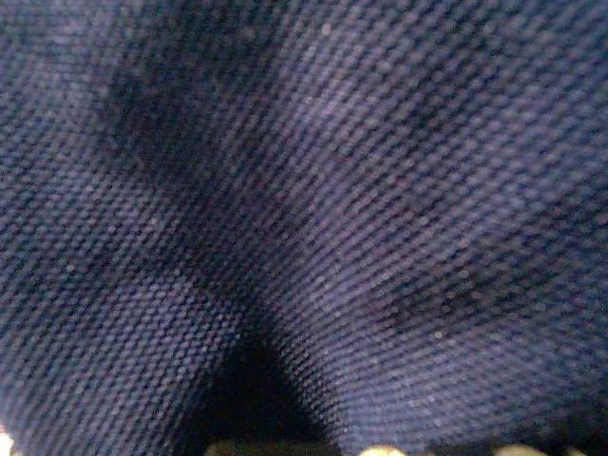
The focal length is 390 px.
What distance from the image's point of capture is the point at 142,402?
6.5 centimetres

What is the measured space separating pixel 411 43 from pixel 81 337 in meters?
0.071

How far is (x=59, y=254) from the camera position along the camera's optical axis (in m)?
0.063

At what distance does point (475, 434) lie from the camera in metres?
0.064

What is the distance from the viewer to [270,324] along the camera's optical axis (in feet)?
0.238

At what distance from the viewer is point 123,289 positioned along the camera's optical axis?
6.6 cm

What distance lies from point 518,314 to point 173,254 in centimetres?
5.9

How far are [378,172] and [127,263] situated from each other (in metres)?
0.045

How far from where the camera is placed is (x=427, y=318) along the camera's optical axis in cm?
6.5

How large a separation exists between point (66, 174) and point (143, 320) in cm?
2.8

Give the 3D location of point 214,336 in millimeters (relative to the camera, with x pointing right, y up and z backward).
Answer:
(-17, -20, -69)

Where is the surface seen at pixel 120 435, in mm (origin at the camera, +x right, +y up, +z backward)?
(-31, -35, -64)

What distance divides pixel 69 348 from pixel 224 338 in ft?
0.084

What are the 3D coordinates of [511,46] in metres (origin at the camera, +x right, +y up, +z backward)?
(0.030, 0.026, -0.055)

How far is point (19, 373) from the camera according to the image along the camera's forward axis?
2.47 inches

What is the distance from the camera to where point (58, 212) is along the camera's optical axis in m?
0.062

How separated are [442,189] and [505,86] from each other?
0.018m

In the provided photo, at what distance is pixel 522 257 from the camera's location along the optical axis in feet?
0.195
